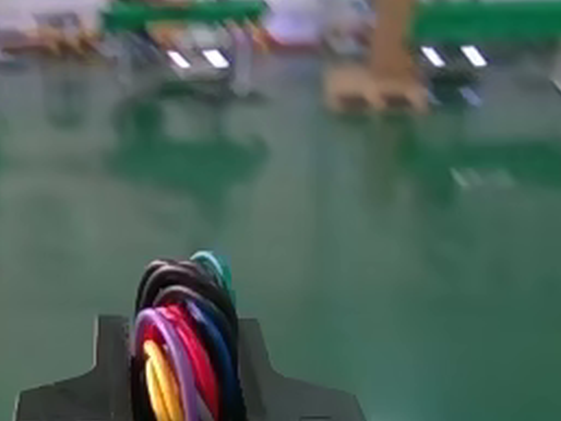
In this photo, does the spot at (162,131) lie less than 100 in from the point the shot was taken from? no
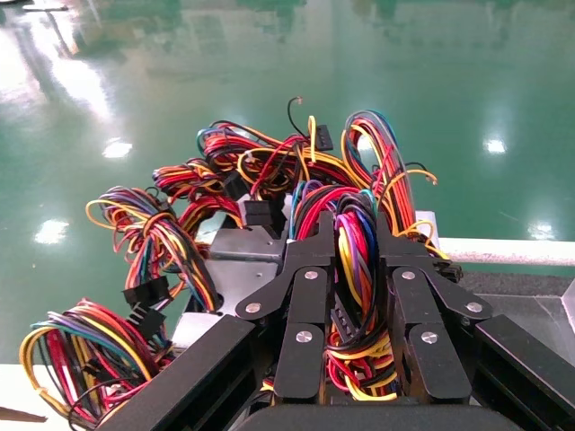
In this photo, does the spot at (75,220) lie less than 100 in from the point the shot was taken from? yes
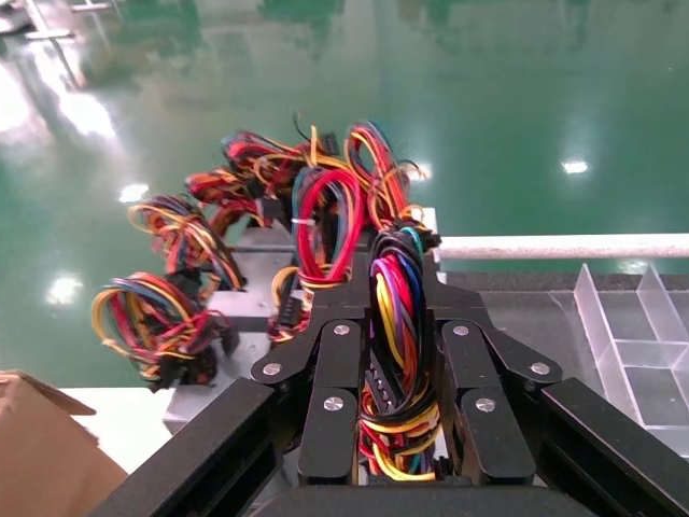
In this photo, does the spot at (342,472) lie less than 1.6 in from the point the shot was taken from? no
